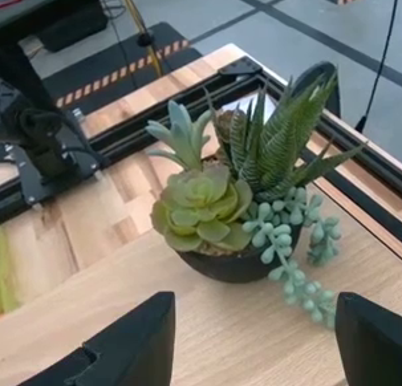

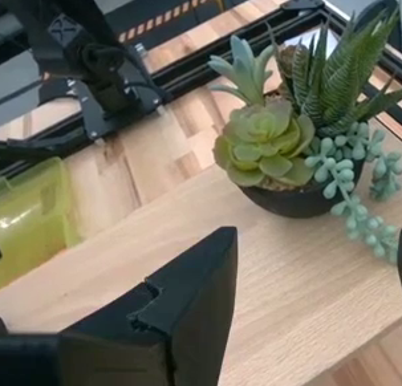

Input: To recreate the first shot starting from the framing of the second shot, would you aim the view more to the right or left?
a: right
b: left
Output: a
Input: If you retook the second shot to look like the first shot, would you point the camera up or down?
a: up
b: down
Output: a
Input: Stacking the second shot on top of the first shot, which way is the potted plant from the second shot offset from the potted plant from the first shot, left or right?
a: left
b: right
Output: b
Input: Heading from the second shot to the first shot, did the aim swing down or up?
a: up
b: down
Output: a
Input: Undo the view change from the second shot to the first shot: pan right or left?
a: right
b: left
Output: b
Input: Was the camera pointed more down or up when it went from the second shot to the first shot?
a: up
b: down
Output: a
